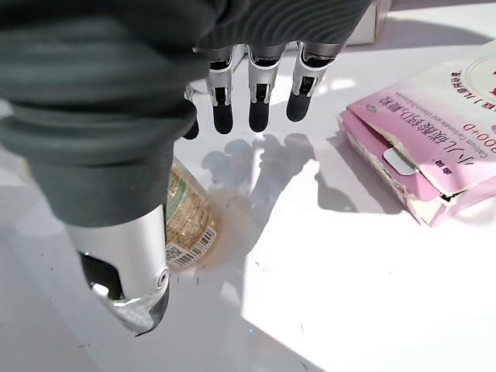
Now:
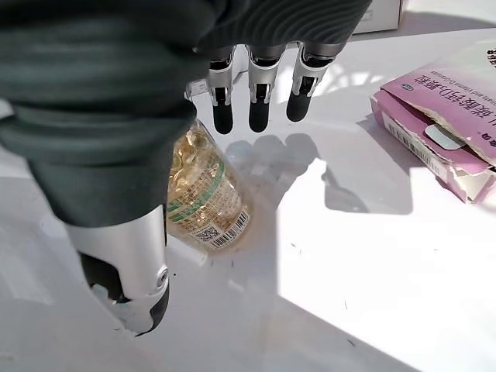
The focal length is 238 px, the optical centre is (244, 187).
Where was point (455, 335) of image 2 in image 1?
[402, 362]
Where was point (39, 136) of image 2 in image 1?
on the gripper
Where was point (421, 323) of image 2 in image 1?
[371, 349]
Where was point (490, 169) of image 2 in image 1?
[441, 197]
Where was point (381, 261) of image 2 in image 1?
[338, 283]
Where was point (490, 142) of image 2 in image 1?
[443, 170]
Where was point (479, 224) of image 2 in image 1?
[433, 249]
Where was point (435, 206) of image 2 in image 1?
[393, 229]
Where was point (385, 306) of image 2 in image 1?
[339, 330]
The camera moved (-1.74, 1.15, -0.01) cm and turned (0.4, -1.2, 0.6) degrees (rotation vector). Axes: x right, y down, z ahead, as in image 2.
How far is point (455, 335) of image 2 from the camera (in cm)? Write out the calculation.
Same point in image 1: (402, 362)
Lens distortion: small
With the camera's turn undone = (402, 362) rotated by (-0.4, 1.2, -0.6) degrees = (412, 365)
Shift in x = 412 − 455 = -43 px
Pixels from centre = 412 − 244 = 168 px
Depth = (focal length × move right − pixels from centre × move ahead) ÷ shift = (238 × (-1.74) − 168 × (-0.01)) ÷ (-43) = (-414.12 − (-1.68)) ÷ (-43) = -412.44 ÷ (-43) = 9.6 cm
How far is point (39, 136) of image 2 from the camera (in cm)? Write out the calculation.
Same point in image 1: it moves with the camera, so can't triangulate
Estimated depth ≈ 4.7 cm
